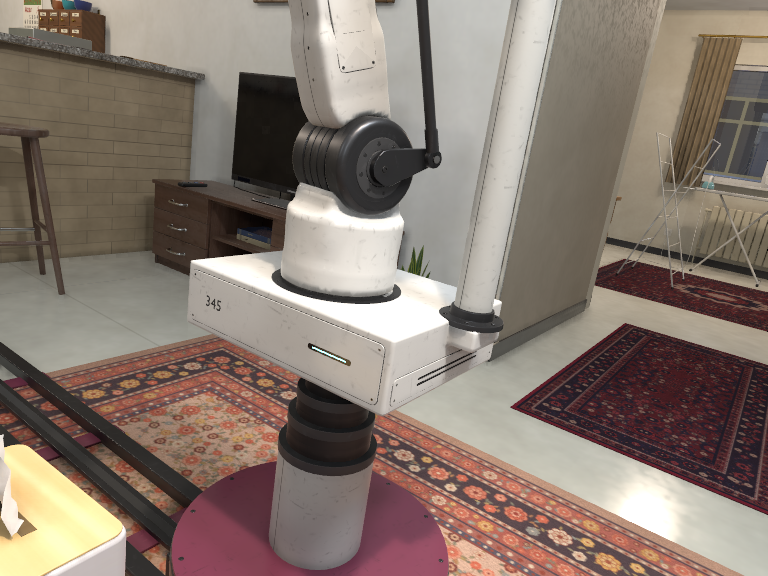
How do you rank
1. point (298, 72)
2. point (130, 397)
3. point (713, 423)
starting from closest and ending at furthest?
point (298, 72), point (130, 397), point (713, 423)

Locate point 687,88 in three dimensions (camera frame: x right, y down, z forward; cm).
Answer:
(353.6, -232.4, 661.7)

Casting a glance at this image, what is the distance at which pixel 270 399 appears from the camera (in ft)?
6.484

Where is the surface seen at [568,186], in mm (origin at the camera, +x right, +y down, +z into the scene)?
(943, -519, 2903)

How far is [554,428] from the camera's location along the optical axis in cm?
209.3

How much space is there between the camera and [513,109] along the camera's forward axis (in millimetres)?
683

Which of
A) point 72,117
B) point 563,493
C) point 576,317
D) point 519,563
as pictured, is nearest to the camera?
point 519,563

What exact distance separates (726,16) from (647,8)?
4186 mm

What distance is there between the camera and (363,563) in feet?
3.097

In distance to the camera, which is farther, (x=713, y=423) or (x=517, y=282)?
(x=517, y=282)

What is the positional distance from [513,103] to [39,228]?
111.20 inches

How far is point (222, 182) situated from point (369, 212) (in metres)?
3.039

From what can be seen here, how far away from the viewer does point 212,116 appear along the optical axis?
3553 mm

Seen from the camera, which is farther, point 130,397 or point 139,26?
point 139,26

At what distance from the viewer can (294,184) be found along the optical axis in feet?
9.629

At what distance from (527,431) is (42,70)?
291.3cm

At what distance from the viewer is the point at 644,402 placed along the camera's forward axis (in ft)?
8.012

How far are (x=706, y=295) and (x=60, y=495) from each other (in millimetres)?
5382

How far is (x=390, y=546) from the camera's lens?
992 millimetres

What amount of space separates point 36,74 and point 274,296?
2.889m

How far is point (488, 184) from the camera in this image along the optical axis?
0.711 metres

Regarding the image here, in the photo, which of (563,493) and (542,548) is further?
(563,493)

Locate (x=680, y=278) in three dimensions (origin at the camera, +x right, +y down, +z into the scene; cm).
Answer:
(292.2, -9.4, 559.6)
